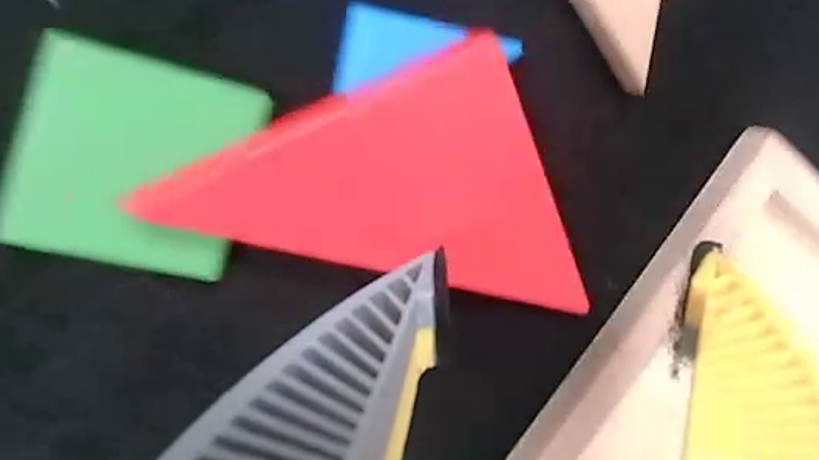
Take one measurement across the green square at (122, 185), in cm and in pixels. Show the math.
Actual size: about 3.5 cm
Edges: (100, 261), (160, 59)
Apparent size = sqrt((160 - 100)^2 + (261 - 59)^2) = 211 px
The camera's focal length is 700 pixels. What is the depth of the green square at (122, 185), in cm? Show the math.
Depth = focal length * actual size / apparent size = 700 * 3.5 / 211 = 11.6 cm
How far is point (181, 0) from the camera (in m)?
0.124
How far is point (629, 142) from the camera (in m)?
0.154
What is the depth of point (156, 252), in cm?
12.0
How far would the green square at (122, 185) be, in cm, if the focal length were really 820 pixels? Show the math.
Depth = focal length * actual size / apparent size = 820 * 3.5 / 211 = 13.6 cm
